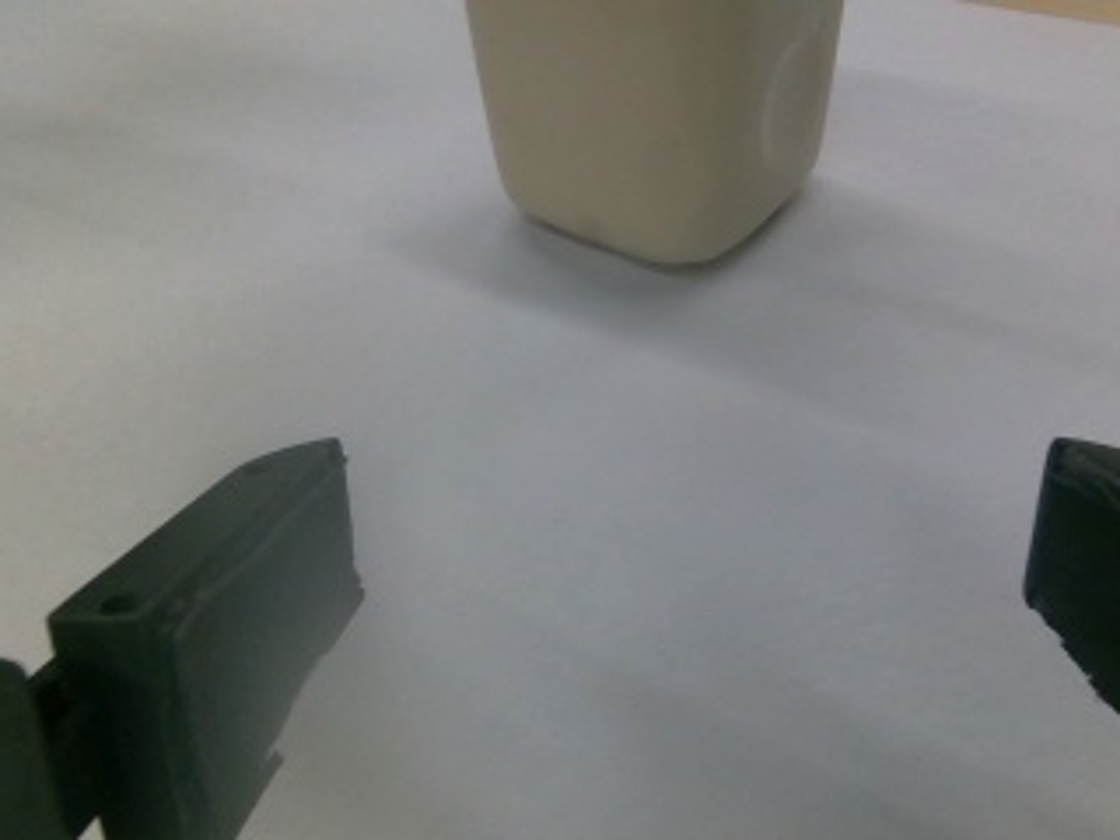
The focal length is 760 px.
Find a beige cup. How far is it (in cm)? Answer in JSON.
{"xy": [656, 96], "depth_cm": 17.4}
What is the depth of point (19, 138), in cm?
30.2
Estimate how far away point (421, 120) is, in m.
0.292
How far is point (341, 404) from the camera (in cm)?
18.7
